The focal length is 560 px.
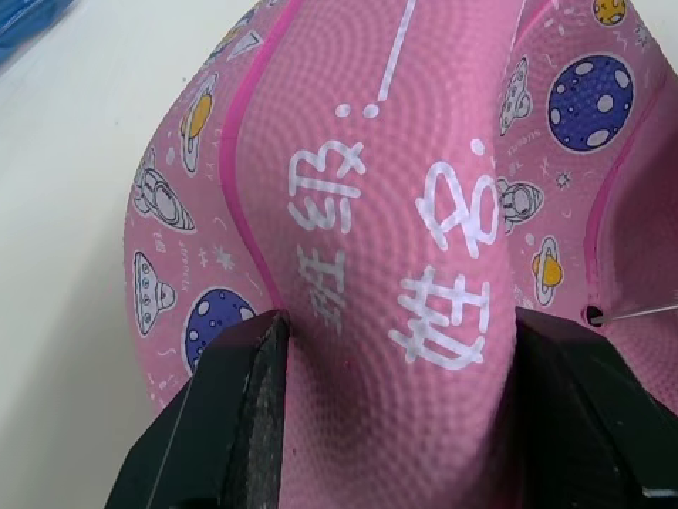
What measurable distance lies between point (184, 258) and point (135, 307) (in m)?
0.03

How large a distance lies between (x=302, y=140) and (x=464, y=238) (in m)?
0.03

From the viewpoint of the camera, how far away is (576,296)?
0.15 metres

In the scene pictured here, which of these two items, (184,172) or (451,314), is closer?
(451,314)

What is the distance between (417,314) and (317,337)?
0.063ft

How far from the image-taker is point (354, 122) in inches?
3.04

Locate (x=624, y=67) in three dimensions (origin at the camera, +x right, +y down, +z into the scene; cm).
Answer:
(6.8, -4.5, 13.4)

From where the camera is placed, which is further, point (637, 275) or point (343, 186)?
point (637, 275)

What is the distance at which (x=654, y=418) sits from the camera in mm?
63

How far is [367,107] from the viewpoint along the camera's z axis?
0.08m

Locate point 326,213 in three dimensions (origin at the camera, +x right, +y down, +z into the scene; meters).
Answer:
(-0.002, -0.005, 0.077)

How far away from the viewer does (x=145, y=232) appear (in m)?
0.13

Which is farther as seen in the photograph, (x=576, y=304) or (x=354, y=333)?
(x=576, y=304)

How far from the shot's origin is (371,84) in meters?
0.08

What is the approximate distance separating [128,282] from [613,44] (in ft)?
0.42

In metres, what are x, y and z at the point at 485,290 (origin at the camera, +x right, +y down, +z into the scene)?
(0.019, 0.005, 0.072)

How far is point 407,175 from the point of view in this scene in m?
0.07

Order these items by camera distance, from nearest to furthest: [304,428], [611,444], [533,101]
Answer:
[611,444], [304,428], [533,101]

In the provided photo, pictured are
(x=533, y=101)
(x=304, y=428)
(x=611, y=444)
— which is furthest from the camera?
(x=533, y=101)

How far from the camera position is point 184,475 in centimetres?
6.0

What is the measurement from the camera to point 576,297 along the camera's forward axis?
0.15 meters

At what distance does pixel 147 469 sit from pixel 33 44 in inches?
14.26

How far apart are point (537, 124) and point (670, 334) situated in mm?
64
